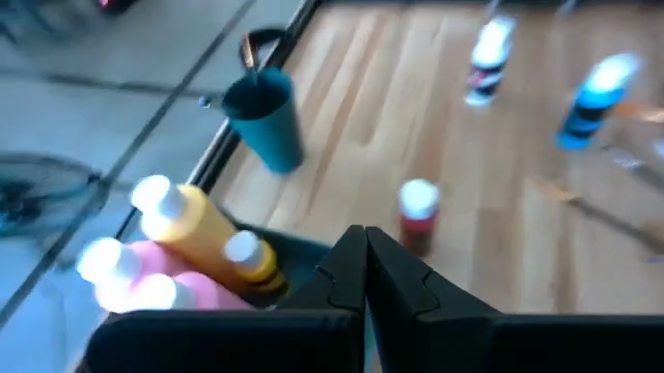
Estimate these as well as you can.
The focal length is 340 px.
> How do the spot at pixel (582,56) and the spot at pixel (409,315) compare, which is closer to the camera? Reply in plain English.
For the spot at pixel (582,56) versus the spot at pixel (409,315), closer to the camera is the spot at pixel (409,315).
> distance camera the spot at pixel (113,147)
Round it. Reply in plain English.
From the lens, the spot at pixel (113,147) is about 73 inches away.
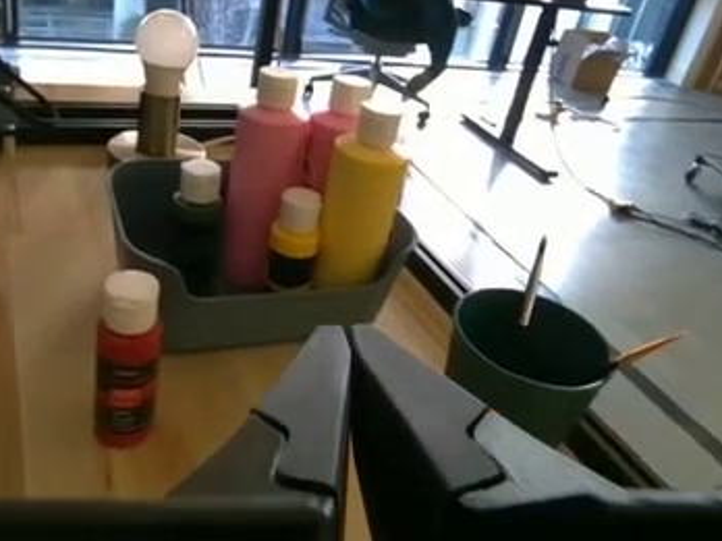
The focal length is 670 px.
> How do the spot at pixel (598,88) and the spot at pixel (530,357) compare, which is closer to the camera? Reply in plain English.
For the spot at pixel (598,88) versus the spot at pixel (530,357), closer to the camera is the spot at pixel (530,357).
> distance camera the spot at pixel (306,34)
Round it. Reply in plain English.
From the lens, the spot at pixel (306,34) is about 137 inches away.
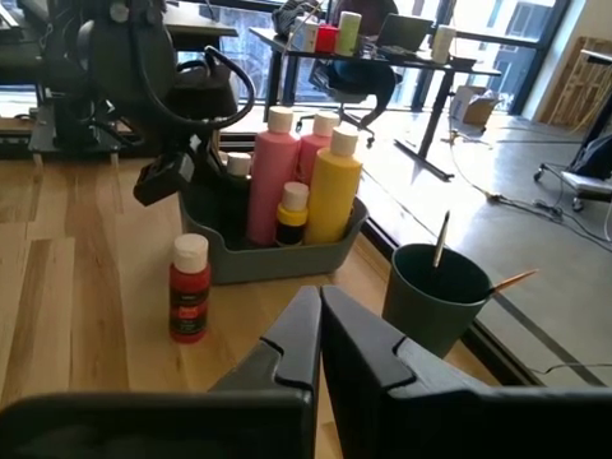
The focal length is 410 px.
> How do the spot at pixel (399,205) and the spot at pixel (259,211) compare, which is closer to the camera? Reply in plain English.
For the spot at pixel (399,205) versus the spot at pixel (259,211), closer to the camera is the spot at pixel (259,211).
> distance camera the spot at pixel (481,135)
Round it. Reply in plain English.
From the lens, the spot at pixel (481,135) is about 166 inches away.
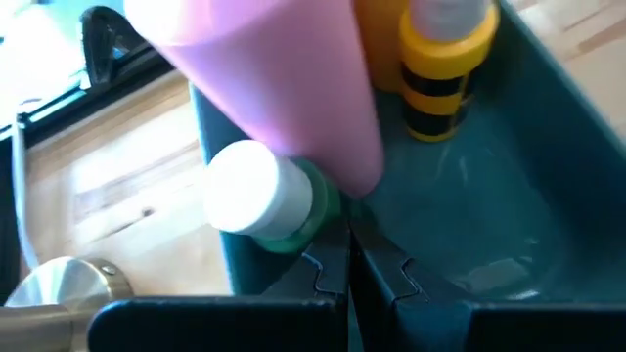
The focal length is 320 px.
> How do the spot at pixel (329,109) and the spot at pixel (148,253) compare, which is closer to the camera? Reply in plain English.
For the spot at pixel (329,109) versus the spot at pixel (148,253), closer to the camera is the spot at pixel (329,109).
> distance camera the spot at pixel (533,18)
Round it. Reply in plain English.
From the lens, the spot at pixel (533,18) is about 7 inches away.
